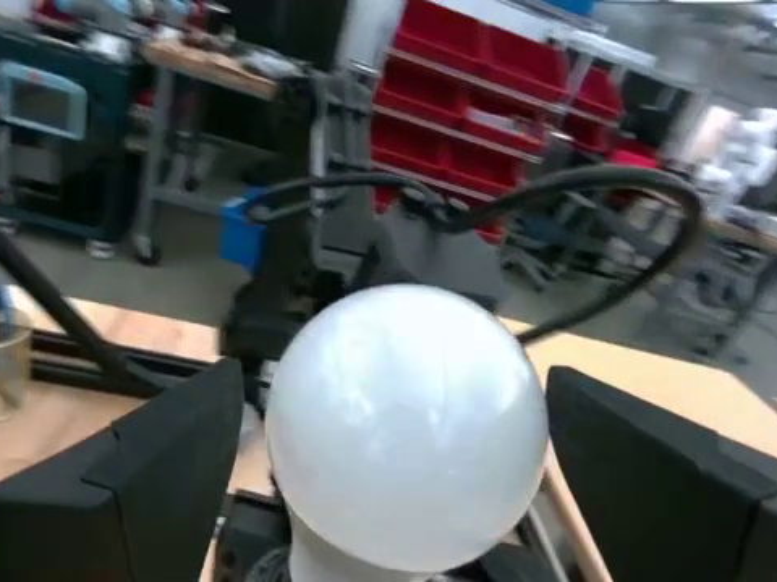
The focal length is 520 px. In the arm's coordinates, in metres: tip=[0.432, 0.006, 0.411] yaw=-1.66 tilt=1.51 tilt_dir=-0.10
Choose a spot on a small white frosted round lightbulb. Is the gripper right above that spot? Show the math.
Small white frosted round lightbulb: at (408, 424)
Going straight down, the gripper lands at: (398, 382)
Offset right in the picture ≈ 0.000 m
Offset up in the picture ≈ -0.015 m
Picture right, in the arm's axes = (cos(yaw), sin(yaw)) = (cos(-1.66), sin(-1.66)) = (-0.089, -0.996)
Picture up, in the arm's axes = (-sin(yaw), cos(yaw)) = (0.996, -0.089)
Move = offset right × picture right + offset up × picture up = 0.000 × (-0.089, -0.996) + (-0.015) × (0.996, -0.089) = (-0.015, 0.001) m
Goal = tip + move = (0.432, 0.006) + (-0.015, 0.001) = (0.417, 0.007) m
Distance to move = √((-0.015)² + 0.001²) = 0.015 m
Lined up (within 0.02 m)? 0.015 < 0.02, so yes
